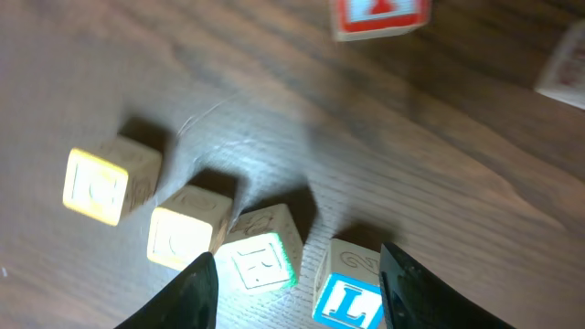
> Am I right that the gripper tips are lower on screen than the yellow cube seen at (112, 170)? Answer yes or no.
Yes
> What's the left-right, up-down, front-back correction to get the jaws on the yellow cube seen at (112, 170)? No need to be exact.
Left: 8 centimeters; up: 1 centimeter; forward: 5 centimeters
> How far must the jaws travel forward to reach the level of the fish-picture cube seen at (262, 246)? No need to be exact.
4 centimeters
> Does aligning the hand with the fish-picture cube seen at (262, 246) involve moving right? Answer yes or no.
No
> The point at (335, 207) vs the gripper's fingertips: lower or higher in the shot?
Higher
